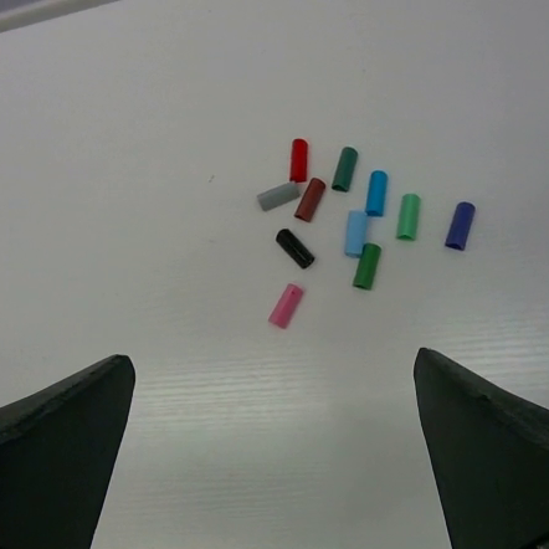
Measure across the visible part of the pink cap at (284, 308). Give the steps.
True size ≈ 3.1 cm
Edges: (276, 326), (296, 286)
Apparent size = √((296 − 276)² + (326 − 286)²) = 45 px
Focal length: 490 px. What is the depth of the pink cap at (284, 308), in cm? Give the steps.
Depth = focal length × true size / apparent size = 490 × 3.1 / 45 = 33.8 cm
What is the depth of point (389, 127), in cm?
35.5
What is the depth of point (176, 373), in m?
0.352
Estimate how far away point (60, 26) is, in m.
0.449
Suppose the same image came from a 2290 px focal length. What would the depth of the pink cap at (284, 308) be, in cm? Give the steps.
Depth = focal length × true size / apparent size = 2290 × 3.1 / 45 = 157.8 cm
